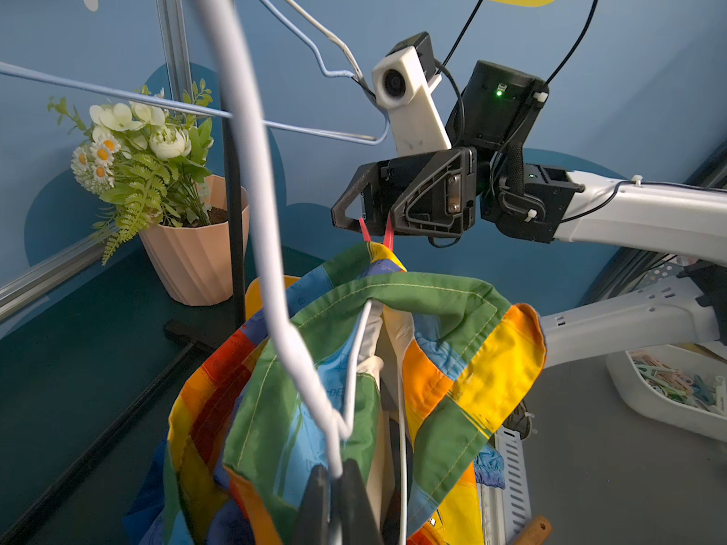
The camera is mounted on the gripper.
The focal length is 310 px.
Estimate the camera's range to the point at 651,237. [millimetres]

348

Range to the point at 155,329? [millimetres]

486

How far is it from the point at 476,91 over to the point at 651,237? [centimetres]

22.9

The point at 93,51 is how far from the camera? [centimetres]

46.7

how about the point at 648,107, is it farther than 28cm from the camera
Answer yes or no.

yes

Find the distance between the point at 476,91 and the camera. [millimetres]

299

